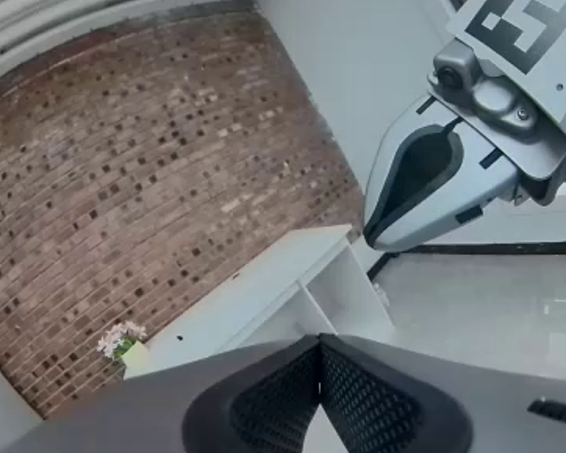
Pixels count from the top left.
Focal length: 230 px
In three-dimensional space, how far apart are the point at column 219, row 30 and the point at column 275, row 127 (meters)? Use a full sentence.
The actual distance between the point at column 219, row 30 and the point at column 275, row 127 is close to 0.88 m.

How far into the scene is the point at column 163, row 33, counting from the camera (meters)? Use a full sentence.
The camera sees the point at column 163, row 33 at a depth of 1.29 m.

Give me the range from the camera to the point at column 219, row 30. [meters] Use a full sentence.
Looking through the camera, the point at column 219, row 30 is about 1.45 m away.

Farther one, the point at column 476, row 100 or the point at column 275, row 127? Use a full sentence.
Between the point at column 476, row 100 and the point at column 275, row 127, the one lying at greater depth is the point at column 275, row 127.

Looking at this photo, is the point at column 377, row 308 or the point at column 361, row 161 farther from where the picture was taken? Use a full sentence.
In terms of distance to the camera, between the point at column 377, row 308 and the point at column 361, row 161 the larger belongs to the point at column 361, row 161.

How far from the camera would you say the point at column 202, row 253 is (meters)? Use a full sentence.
The point at column 202, row 253 is at a depth of 1.39 m.

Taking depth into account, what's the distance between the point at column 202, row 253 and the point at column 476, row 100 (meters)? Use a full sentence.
The point at column 202, row 253 and the point at column 476, row 100 sit about 1.44 m from each other.

